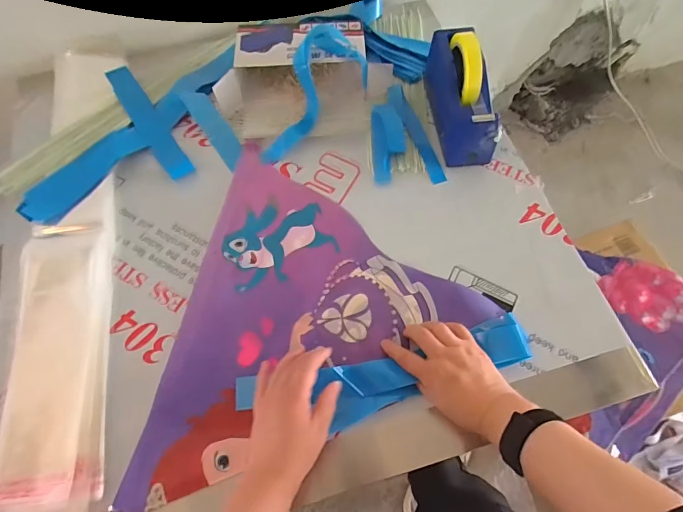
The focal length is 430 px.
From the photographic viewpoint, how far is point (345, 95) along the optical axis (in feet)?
2.39

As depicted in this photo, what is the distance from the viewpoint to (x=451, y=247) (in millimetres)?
631

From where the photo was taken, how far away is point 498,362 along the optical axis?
52.0 cm

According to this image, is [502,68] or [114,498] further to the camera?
[502,68]

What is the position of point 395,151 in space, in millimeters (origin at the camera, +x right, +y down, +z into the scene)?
(85, -164, 664)

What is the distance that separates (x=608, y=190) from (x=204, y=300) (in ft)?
3.74

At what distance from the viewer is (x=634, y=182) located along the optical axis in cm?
117.4

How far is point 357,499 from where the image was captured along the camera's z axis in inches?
32.85

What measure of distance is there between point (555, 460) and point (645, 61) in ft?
4.39

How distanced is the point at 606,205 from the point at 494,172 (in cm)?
72.3

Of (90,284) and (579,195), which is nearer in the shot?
(90,284)

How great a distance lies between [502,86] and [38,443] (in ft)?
4.12

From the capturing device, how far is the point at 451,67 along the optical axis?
642 mm

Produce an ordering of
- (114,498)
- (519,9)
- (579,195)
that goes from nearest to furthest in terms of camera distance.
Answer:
(114,498) < (519,9) < (579,195)

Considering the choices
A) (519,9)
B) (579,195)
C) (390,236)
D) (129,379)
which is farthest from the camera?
(579,195)

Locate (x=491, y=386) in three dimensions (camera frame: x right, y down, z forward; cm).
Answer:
(16.4, 14.3, 46.5)

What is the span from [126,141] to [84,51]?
21.7 cm

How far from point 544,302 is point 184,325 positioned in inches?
18.75

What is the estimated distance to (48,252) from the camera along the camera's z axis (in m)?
0.58

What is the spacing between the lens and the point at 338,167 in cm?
67.1

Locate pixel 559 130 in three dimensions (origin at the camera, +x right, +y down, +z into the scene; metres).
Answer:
(0.633, -0.364, 1.235)

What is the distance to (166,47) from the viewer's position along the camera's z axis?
78.3cm

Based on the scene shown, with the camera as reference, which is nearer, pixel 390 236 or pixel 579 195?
pixel 390 236
